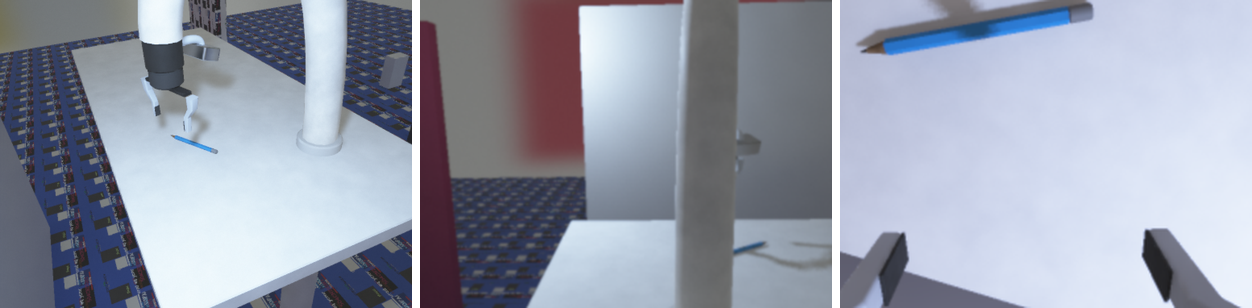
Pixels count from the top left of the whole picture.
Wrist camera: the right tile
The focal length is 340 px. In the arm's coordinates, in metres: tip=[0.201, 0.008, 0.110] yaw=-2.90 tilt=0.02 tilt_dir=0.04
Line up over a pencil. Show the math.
Pencil: pixel (984, 29)
Where the gripper would land: (1026, 143)
Error right in the picture ≈ -0.021 m
Error up in the picture ≈ 0.067 m
Picture right, in the arm's axes = (cos(yaw), sin(yaw)) = (cos(-2.90), sin(-2.90)) = (-0.971, -0.239)
Picture up, in the arm's axes = (-sin(yaw), cos(yaw)) = (0.239, -0.971)
Move = error right * picture right + error up * picture up = -0.021 * (-0.971, -0.239) + 0.067 * (0.239, -0.971) = (0.036, -0.060) m
New position = tip + move = (0.201, 0.008) + (0.036, -0.060) = (0.237, -0.052) m
Length of the move = sqrt(0.036^2 + (-0.060)^2) = 0.070 m
Lined up already (within 0.02 m)? 0.070 >= 0.02, so no
